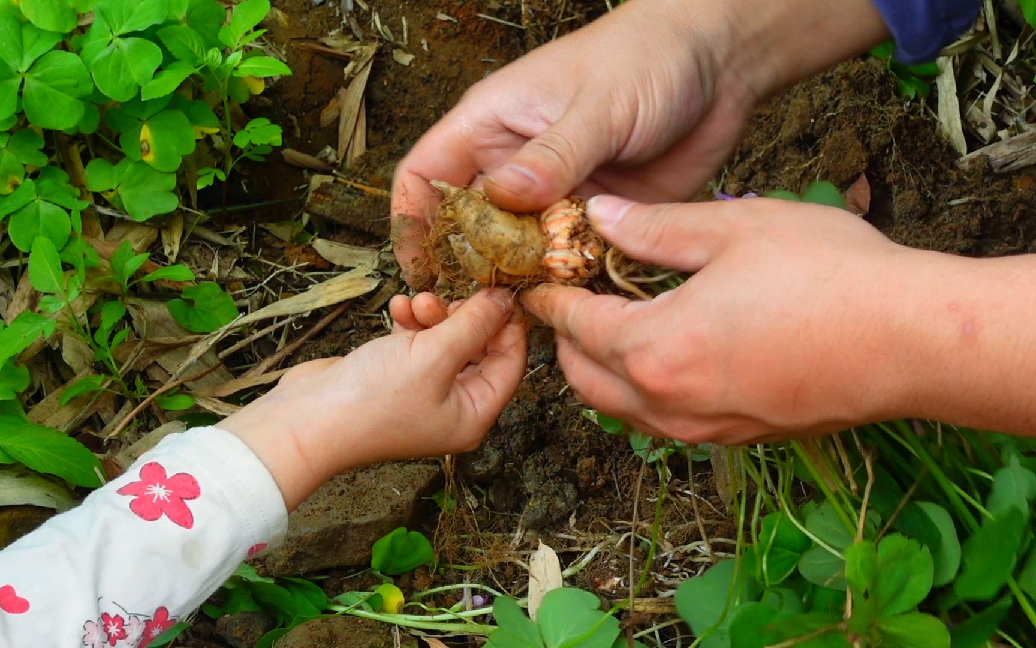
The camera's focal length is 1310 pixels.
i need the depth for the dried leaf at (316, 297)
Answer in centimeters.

I'd estimate 66.4 cm.

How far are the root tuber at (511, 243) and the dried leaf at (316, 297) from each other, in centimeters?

Around 17.5 cm.

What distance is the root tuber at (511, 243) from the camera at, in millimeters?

I'd say 521 mm.

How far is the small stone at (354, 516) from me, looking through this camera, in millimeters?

The camera is 577 mm from the small stone at (354, 516).

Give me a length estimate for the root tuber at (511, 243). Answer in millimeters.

It comes to about 70 mm.

